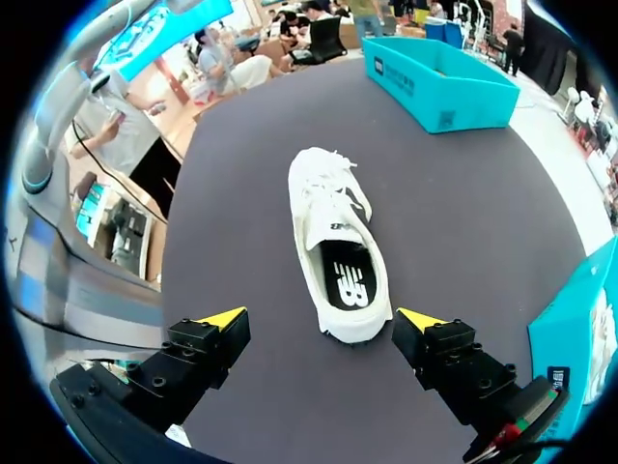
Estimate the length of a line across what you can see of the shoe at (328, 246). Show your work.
Real size ≈ 7.6 cm
Endpoints: (298, 254), (372, 236)
Size in the image = sqrt((372 - 298)^2 + (254 - 236)^2) = 76 px
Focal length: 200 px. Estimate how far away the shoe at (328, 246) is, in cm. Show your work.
Depth = focal length * real size / size in the image = 200 * 7.6 / 76 = 20.0 cm
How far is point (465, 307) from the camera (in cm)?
21.6
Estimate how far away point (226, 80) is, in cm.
126.1
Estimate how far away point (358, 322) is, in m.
0.182
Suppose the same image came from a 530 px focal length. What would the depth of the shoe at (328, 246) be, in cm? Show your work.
Depth = focal length * real size / size in the image = 530 * 7.6 / 76 = 53.0 cm
